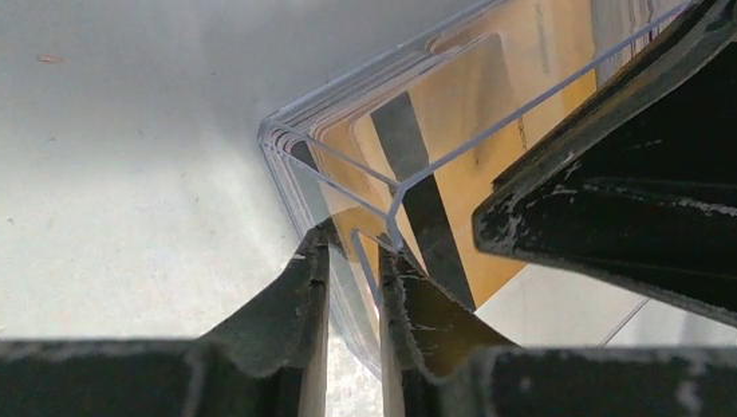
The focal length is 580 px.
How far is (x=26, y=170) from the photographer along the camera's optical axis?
125 mm

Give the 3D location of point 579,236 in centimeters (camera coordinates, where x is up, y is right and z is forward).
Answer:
(-0.7, 5.0, 13.7)

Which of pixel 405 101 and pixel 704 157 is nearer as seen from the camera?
pixel 704 157

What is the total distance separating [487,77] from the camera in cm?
17.4

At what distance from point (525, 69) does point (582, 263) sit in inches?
2.98

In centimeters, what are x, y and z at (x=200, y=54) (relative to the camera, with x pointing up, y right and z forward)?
(3.7, -4.1, 13.7)

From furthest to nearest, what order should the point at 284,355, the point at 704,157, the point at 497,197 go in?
the point at 497,197, the point at 704,157, the point at 284,355

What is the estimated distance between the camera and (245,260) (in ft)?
0.544

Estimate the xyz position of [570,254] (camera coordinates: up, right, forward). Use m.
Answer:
(-0.011, 0.048, 0.139)

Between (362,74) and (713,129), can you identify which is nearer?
(713,129)

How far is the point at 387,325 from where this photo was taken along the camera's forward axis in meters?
0.088

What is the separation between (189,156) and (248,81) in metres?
0.024

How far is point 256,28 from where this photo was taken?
0.143 meters

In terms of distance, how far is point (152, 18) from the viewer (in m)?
0.128

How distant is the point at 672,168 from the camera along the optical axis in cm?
12.1

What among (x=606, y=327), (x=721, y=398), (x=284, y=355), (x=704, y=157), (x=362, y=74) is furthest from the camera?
(x=606, y=327)

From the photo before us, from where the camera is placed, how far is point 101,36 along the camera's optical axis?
4.86 inches

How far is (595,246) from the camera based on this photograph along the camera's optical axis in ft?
0.445

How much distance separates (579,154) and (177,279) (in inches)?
4.19

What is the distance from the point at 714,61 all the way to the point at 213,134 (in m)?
0.112

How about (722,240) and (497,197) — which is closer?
(722,240)

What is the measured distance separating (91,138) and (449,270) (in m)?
0.105

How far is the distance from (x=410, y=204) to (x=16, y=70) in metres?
0.098
